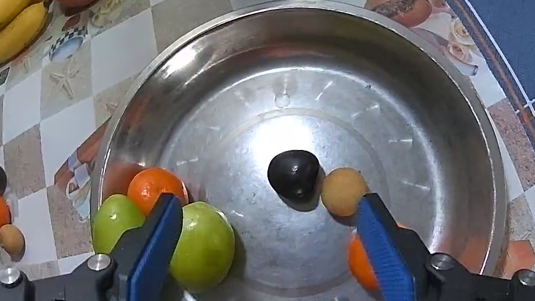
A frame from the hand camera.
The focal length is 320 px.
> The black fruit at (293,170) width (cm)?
Looks like 2.8 centimetres.
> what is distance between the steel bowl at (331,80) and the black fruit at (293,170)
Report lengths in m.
Approximately 0.068 metres.
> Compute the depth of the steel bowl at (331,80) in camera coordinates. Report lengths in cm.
Looks like 20.3 centimetres.
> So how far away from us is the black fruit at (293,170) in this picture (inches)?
I'd estimate 6.6 inches.
